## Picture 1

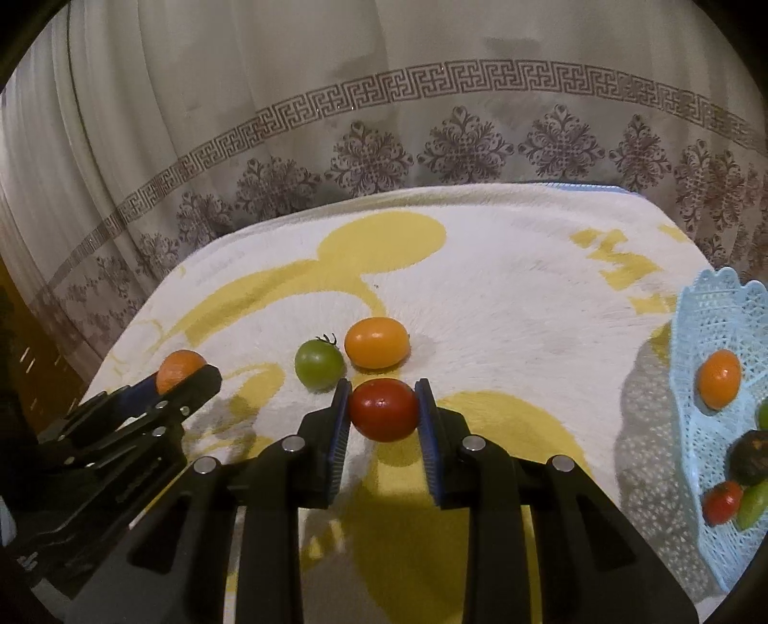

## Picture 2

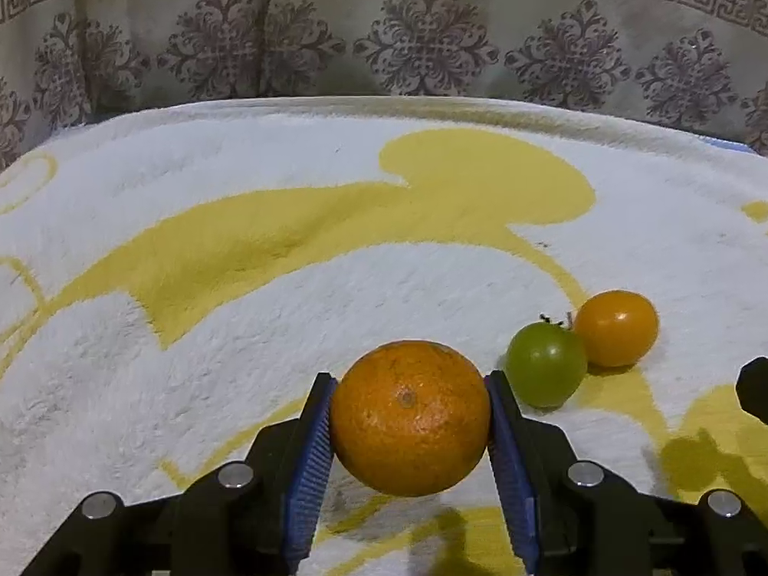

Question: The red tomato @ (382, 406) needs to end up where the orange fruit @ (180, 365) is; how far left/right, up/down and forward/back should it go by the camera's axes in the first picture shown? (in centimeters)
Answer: Left: 12cm; up: 0cm; forward: 4cm

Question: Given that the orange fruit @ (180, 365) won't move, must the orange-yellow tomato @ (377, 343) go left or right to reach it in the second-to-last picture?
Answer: Left

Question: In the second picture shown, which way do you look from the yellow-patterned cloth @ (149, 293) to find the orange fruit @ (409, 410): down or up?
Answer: Down

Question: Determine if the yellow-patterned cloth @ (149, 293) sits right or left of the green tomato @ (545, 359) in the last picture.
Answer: Left

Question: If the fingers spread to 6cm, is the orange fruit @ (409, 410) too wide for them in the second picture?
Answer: No

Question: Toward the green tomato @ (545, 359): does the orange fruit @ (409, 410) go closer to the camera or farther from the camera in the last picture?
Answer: Farther

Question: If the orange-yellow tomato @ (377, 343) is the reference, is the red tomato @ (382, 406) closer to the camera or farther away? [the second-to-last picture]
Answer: Closer

